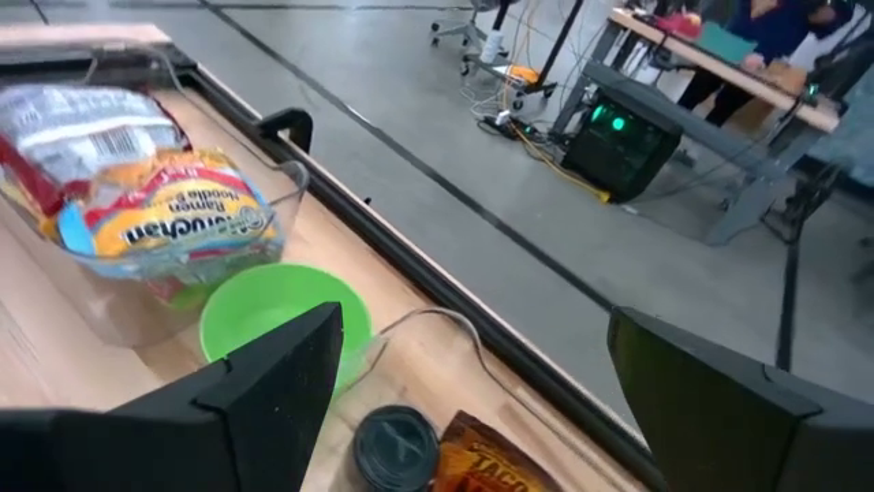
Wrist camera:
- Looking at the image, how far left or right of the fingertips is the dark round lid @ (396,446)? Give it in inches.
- Probably 1.2 in left.
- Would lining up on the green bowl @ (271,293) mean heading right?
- No.
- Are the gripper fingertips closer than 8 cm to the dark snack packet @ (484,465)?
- No.
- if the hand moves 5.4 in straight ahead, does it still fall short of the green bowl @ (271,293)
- Yes.
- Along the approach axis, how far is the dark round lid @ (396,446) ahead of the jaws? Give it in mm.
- 75 mm or so.
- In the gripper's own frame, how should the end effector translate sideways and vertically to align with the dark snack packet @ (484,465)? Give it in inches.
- It's 0.6 in right and 5.9 in down in the gripper's frame.
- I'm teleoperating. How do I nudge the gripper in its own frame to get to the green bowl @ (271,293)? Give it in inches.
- The TCP reaches the green bowl @ (271,293) after a tool-frame translation of 5.8 in left, 4.2 in down and 9.1 in forward.
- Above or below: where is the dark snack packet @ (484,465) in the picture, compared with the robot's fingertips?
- In the picture, the dark snack packet @ (484,465) is below the robot's fingertips.
